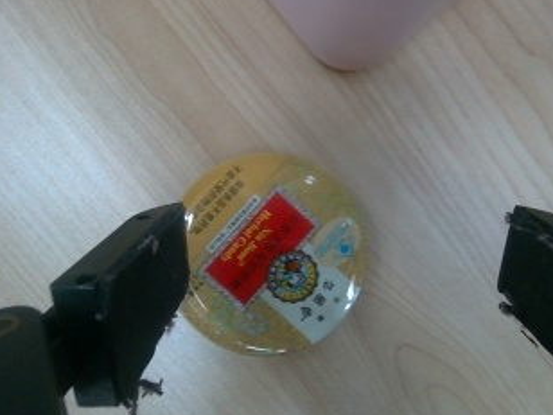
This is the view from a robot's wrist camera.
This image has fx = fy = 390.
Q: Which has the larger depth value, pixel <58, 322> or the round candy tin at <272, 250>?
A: round candy tin at <272, 250>
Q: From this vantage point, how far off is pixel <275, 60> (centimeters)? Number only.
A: 16.0
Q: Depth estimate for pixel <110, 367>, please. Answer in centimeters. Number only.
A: 6.6
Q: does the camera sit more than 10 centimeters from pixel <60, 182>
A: yes
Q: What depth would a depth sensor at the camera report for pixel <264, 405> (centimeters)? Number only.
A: 15.6
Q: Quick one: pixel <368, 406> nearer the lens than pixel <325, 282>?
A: no
